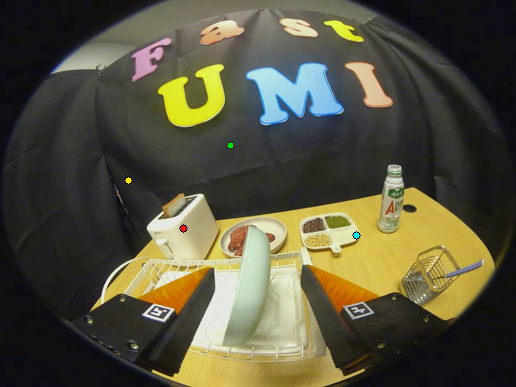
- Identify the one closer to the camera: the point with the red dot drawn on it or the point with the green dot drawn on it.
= point with the red dot drawn on it
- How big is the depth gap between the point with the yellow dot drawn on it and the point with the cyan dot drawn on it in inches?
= 14.0
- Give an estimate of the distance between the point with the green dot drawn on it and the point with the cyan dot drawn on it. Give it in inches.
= 23.2
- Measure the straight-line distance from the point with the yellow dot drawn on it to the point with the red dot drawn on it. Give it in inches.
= 25.4
